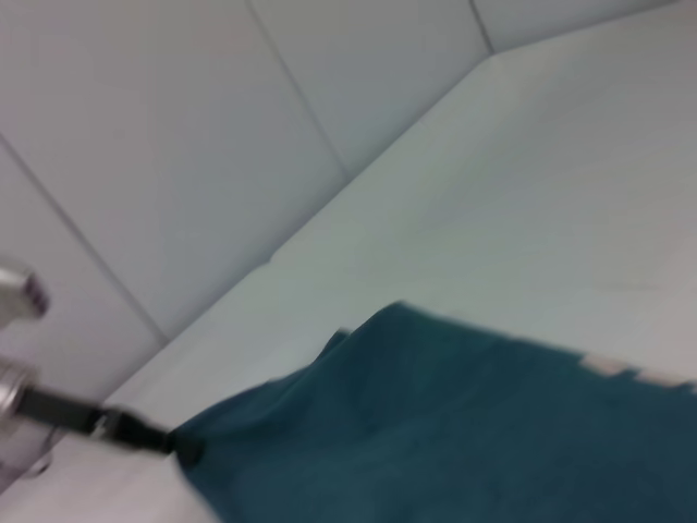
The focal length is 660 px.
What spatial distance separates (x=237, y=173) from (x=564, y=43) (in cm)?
54.9

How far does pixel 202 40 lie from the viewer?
92.6 cm

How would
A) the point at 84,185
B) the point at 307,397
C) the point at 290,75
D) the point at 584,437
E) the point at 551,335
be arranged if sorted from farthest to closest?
the point at 290,75
the point at 84,185
the point at 307,397
the point at 551,335
the point at 584,437

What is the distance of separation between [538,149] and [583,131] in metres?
0.052

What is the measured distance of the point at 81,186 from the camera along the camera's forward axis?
2.821 feet

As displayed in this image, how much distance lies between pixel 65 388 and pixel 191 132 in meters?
0.383

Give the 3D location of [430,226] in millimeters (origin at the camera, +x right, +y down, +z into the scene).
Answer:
(89, -45, 771)

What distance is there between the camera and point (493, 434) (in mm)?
442

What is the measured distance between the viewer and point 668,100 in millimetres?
707

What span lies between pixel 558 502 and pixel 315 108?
31.16 inches

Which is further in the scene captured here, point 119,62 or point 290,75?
point 290,75

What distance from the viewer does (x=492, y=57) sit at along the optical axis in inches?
47.48

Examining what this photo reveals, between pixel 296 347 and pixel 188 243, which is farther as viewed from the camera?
pixel 188 243

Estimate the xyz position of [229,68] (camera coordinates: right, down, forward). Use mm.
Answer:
(-181, -283, 954)

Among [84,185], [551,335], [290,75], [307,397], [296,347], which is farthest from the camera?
[290,75]

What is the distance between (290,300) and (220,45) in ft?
1.285

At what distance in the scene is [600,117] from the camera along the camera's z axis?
76.3 cm

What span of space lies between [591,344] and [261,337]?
41.7 cm

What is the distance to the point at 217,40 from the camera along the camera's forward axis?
0.939 metres

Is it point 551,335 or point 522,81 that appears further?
point 522,81

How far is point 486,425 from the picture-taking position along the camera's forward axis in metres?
0.452

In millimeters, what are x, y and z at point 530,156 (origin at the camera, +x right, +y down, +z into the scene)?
(206, -127, 775)

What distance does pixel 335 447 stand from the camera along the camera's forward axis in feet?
1.664
